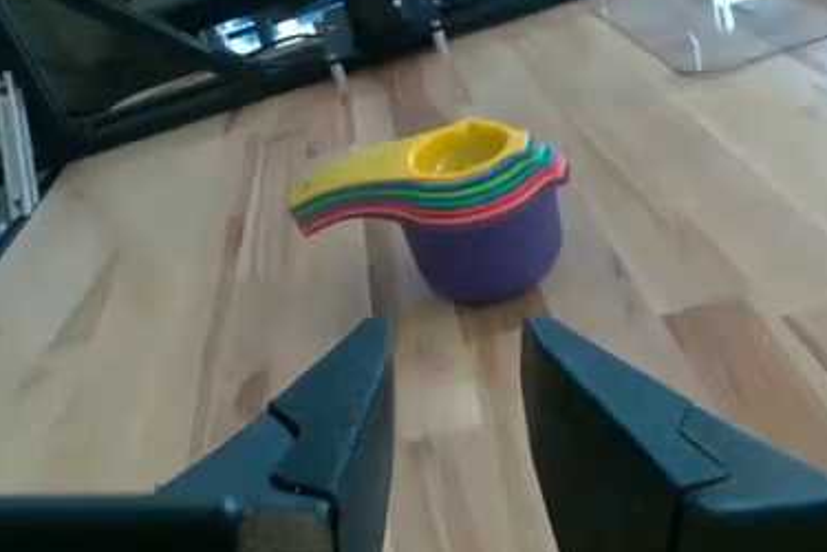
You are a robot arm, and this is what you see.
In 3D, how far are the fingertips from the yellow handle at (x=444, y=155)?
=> 0.267m
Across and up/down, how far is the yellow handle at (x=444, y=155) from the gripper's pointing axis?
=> right by 0.013m, down by 0.043m
